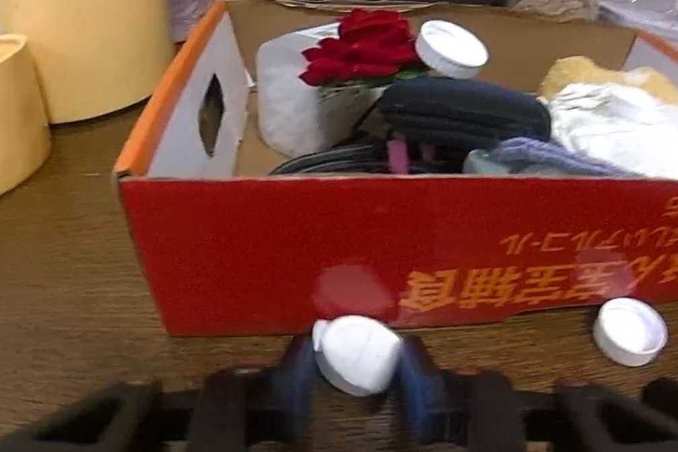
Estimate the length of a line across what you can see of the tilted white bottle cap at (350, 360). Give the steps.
Physical size: about 2.6 cm
Endpoints: (341, 390), (364, 317)
Apparent size = sqrt((364 - 341)^2 + (390 - 317)^2) = 77 px
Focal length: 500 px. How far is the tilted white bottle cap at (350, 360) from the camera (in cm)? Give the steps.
Depth = focal length * physical size / apparent size = 500 * 2.6 / 77 = 16.9 cm
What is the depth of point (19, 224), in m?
0.225
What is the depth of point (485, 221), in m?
0.151
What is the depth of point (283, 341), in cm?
17.9
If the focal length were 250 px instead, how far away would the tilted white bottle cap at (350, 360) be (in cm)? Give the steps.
Depth = focal length * physical size / apparent size = 250 * 2.6 / 77 = 8.4 cm
